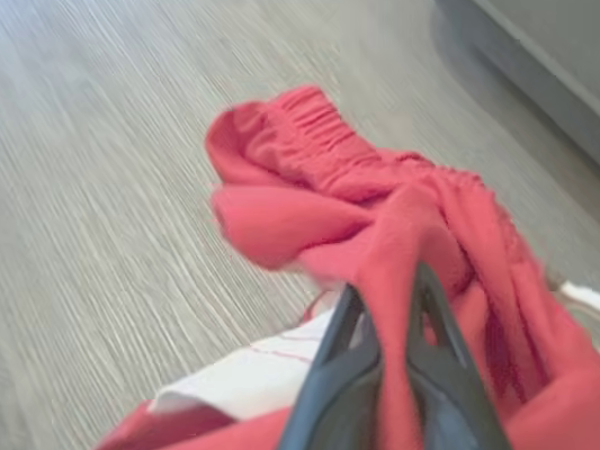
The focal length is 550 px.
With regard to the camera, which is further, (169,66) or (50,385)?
(169,66)

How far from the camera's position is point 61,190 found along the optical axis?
503 mm

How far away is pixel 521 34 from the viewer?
0.385 metres

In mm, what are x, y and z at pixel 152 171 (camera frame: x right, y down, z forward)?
(-125, -47, 506)

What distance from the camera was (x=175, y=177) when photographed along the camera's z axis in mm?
503

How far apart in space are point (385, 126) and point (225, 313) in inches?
8.77

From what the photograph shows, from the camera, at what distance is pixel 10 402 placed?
42.8 centimetres

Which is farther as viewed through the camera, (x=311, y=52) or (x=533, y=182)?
(x=311, y=52)

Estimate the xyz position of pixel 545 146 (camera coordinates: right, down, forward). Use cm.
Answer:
(23.2, -7.5, 49.2)

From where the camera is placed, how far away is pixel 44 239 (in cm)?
48.3

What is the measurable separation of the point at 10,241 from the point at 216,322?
7.10 inches

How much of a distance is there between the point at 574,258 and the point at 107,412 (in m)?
0.384

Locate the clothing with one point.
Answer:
(366, 205)

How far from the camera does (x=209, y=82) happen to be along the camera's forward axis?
0.548 m

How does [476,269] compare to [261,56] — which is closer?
[476,269]

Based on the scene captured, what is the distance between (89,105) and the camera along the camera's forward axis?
542 millimetres

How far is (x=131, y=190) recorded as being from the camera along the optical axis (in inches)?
19.64

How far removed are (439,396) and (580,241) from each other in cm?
44.0
